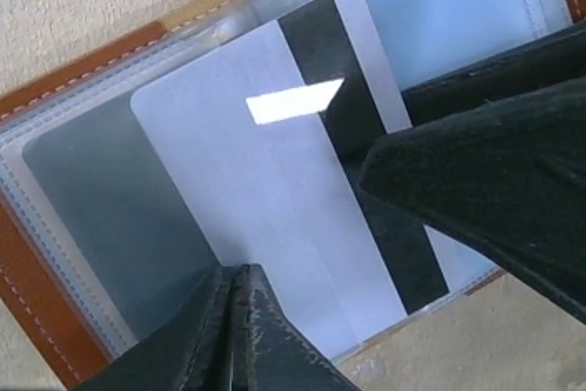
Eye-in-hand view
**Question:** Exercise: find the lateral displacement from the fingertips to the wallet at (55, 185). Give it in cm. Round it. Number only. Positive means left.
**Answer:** +4

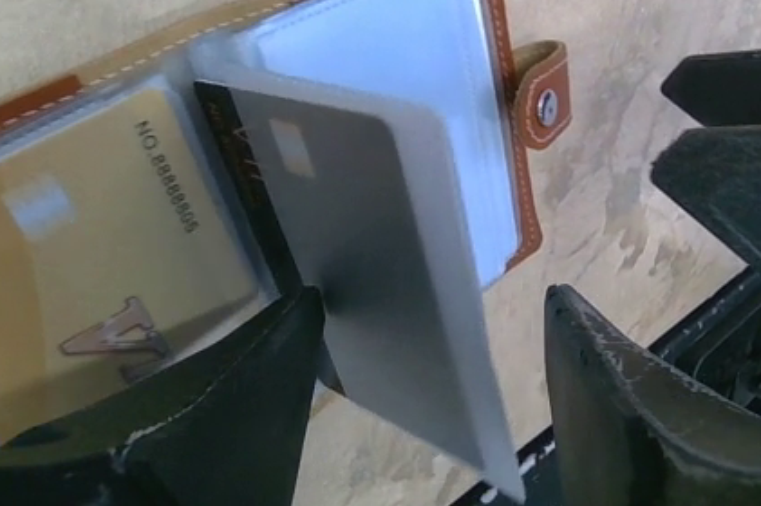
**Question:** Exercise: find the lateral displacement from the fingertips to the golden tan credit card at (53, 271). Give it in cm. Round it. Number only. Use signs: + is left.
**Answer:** +7

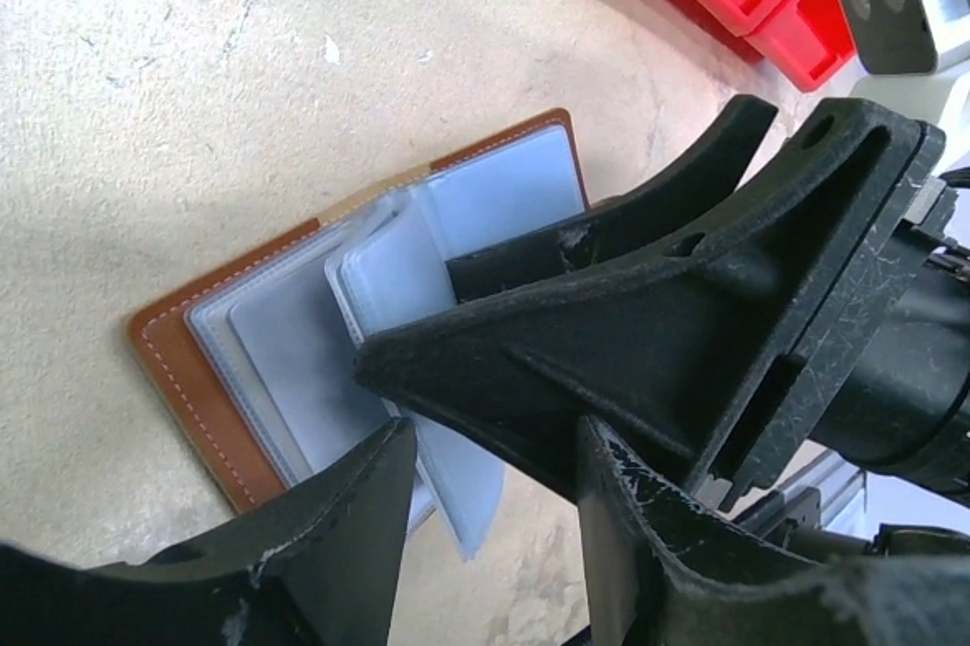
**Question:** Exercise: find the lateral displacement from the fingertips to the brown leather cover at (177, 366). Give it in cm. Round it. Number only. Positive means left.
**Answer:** +8

